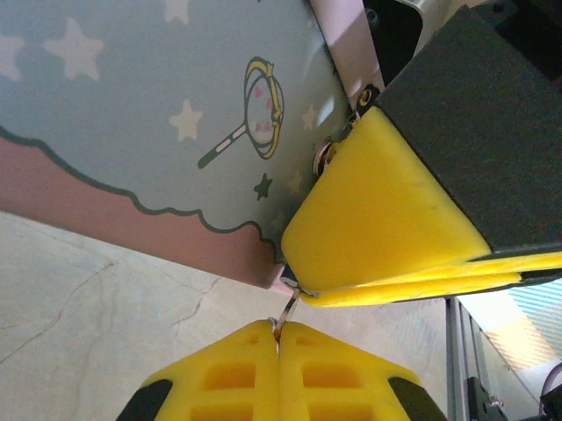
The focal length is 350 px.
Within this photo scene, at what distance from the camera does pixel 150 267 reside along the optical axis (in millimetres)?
193

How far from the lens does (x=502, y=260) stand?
6.6cm

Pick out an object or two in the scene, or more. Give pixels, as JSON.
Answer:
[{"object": "padlock", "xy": [323, 159]}, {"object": "key", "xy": [287, 309]}]

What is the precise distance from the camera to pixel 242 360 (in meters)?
0.070

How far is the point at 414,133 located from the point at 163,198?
0.163ft

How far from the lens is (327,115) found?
0.321ft

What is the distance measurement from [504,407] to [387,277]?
0.563 meters

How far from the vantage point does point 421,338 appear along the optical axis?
1.340ft

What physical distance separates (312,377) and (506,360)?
2.401 feet

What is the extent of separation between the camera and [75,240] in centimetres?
16.9

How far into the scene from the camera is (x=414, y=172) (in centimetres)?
6.6

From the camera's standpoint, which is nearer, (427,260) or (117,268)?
(427,260)

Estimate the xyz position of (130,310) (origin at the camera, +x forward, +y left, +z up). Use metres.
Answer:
(0.169, 0.072, -0.049)

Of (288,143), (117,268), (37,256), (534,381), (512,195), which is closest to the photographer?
(512,195)

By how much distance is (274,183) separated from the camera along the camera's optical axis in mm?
88

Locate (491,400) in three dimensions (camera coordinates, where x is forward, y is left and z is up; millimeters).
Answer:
(424, -268, -235)

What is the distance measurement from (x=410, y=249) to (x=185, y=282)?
0.163m

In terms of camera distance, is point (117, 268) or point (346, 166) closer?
point (346, 166)
